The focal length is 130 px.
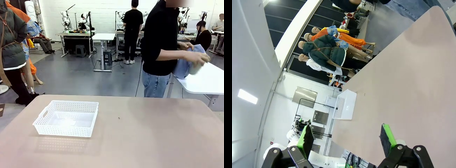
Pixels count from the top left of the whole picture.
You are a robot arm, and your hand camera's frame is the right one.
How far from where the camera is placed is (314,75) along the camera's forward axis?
4388 mm

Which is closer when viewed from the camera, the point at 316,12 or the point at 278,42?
the point at 278,42

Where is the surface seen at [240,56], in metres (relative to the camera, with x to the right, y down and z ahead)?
(-1.645, -0.511, 1.474)

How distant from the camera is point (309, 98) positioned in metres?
4.126

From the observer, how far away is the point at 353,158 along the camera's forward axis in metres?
0.896

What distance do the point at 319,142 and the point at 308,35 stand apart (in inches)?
127.51

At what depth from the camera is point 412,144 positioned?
0.316m

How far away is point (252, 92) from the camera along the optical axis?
228.7cm

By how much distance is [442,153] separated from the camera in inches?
8.20

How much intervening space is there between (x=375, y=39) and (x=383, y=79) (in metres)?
2.937

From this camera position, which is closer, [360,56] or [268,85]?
[360,56]

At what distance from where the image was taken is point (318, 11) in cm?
498.8

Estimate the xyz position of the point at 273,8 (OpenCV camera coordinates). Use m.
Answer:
(-2.979, -3.324, 3.930)

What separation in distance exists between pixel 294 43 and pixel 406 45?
4569 millimetres

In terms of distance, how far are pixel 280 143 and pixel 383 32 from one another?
4.373 metres

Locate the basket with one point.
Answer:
(344, 103)

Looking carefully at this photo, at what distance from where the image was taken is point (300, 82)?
417.3cm

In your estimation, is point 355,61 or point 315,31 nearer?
point 355,61
